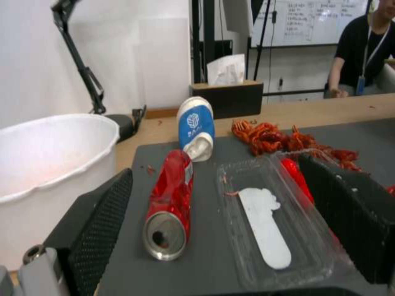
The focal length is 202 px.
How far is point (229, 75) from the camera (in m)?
0.655
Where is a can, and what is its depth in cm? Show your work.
Pixel: (171, 201)
Endpoints: (149, 200), (190, 209)
Span in the image = sqrt((190 - 149)^2 + (209 - 200)^2) = 42 px
Real span: about 5.5 cm
Distance from the camera = focal length * real span / span in the image = 202 * 5.5 / 42 = 26.5 cm
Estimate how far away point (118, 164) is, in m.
0.444
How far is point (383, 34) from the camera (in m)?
1.619
